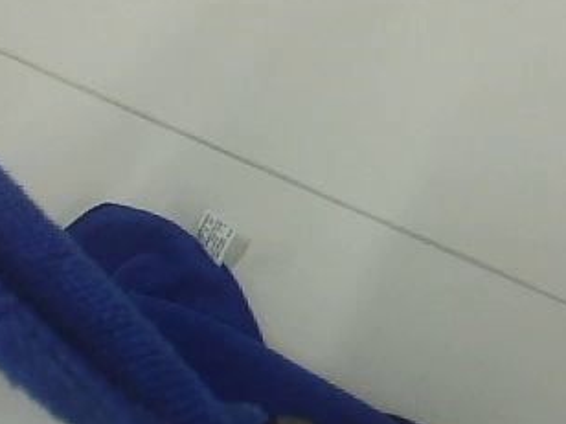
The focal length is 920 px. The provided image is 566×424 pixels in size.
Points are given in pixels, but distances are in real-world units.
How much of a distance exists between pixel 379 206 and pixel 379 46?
119mm

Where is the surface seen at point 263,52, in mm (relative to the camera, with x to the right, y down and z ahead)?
(-12, -100, 582)

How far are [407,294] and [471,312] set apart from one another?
0.115ft

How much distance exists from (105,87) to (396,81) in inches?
7.03

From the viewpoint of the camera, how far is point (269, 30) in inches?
23.32

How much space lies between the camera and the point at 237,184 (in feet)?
1.749

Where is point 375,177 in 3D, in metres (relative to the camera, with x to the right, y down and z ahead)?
(0.054, -0.020, 0.535)

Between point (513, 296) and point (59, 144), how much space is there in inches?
10.86

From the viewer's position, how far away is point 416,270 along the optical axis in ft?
1.660

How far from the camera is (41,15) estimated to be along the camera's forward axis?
59.5cm

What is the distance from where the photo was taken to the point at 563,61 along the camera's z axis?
58.2cm

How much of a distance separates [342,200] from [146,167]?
0.383 ft

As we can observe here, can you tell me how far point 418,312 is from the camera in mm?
494

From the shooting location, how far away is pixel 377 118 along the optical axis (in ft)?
1.830

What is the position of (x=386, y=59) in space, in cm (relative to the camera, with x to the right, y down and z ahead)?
(6.5, -9.5, 58.2)

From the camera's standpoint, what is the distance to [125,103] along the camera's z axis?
22.14 inches

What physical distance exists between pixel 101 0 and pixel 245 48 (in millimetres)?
102

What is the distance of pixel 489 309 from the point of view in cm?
49.6
